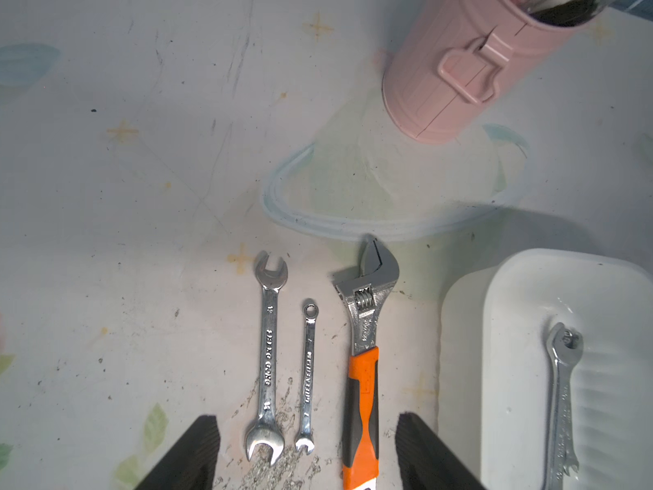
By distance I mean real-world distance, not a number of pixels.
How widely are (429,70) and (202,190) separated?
7.70 inches

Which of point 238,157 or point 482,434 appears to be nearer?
point 482,434

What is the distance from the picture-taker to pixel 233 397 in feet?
0.674

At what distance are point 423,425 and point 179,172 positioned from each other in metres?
0.231

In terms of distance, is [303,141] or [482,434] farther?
[303,141]

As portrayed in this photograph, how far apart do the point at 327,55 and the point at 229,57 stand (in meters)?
0.090

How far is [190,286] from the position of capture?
21.1 centimetres

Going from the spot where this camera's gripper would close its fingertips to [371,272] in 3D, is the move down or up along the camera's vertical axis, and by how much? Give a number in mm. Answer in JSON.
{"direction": "up", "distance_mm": 32}

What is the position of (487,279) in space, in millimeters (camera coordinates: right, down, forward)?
(114, 24, 204)

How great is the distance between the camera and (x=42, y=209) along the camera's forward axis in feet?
0.642

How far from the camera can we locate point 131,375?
192 mm

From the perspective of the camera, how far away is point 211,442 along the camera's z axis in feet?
0.268

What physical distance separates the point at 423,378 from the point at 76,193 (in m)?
0.317

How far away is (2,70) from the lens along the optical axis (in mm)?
205

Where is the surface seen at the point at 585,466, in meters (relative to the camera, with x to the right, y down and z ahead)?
(0.239, 0.192, 0.262)

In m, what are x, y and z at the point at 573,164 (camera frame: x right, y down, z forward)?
(0.260, -0.079, 0.313)

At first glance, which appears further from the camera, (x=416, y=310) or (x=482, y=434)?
(x=416, y=310)

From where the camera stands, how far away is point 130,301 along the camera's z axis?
200 millimetres

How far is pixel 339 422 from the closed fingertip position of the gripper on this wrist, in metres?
0.153

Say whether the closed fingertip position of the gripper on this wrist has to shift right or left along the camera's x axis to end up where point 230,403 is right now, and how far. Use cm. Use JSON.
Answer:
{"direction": "left", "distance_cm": 6.9}

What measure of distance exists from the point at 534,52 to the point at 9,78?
0.376 metres

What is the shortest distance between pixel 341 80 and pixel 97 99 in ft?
0.686

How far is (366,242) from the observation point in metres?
0.248

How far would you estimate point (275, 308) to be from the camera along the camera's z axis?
0.721 ft

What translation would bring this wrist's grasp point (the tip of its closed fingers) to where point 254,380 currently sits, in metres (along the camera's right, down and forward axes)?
(-0.051, 0.046, 0.118)
